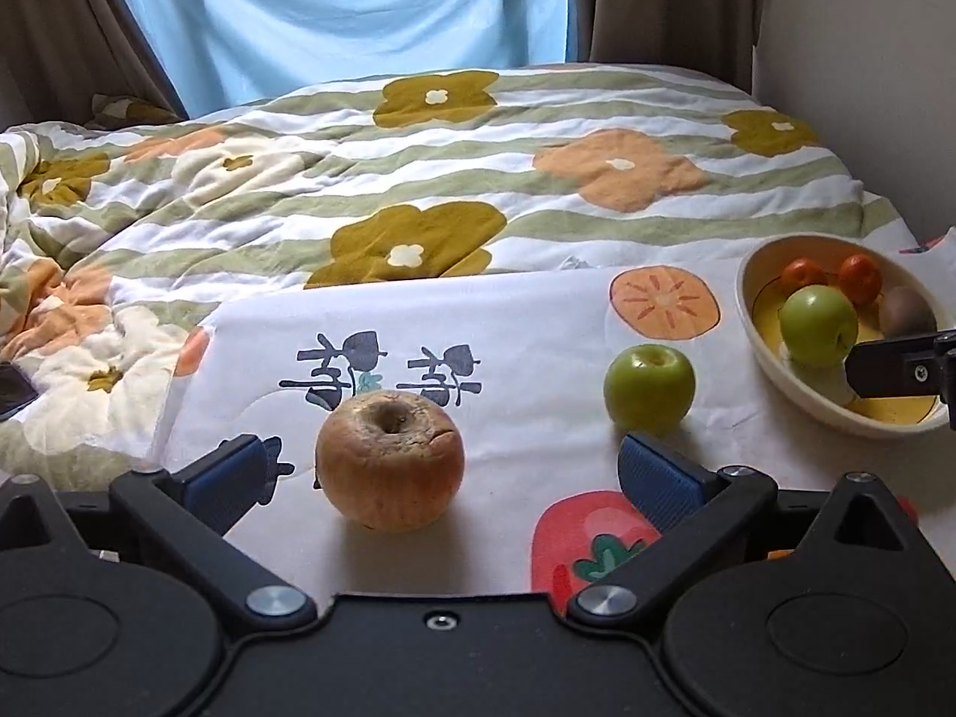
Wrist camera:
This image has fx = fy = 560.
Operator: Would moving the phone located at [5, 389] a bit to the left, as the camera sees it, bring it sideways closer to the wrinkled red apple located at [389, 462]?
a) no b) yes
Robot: a) no
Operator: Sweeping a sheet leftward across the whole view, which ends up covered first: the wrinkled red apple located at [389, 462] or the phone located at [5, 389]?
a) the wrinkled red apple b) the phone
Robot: a) the wrinkled red apple
